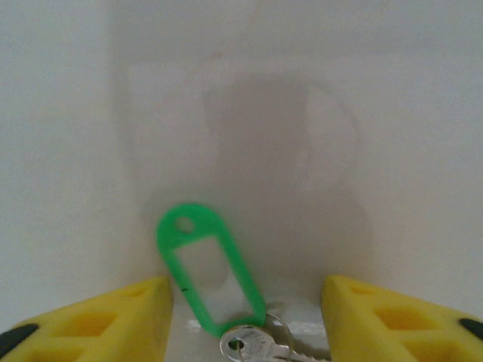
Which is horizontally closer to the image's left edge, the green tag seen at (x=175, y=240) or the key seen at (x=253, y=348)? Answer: The green tag
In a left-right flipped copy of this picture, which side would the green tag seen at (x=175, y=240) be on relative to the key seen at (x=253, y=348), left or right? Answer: Right
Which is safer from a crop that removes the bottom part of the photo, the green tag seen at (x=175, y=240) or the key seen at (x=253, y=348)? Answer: The green tag
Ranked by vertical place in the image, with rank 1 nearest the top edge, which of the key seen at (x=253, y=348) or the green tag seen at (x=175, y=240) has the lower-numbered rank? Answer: The green tag
